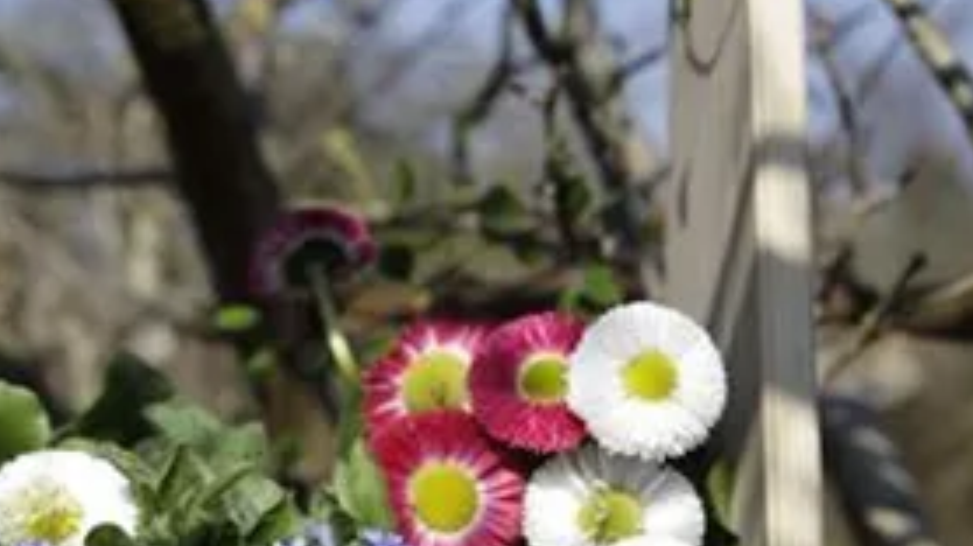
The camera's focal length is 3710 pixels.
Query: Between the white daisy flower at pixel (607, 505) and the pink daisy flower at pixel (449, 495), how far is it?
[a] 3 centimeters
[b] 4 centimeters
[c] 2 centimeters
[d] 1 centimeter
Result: [b]
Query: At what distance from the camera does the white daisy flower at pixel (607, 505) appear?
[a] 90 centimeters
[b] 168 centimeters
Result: [a]
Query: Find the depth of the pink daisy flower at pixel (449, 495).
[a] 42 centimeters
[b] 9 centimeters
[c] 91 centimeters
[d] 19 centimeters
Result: [c]
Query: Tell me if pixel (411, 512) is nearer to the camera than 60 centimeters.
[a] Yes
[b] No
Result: [b]
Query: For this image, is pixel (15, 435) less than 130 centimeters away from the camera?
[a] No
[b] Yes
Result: [b]
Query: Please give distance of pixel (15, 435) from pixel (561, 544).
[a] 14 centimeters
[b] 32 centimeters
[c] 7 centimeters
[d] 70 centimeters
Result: [a]
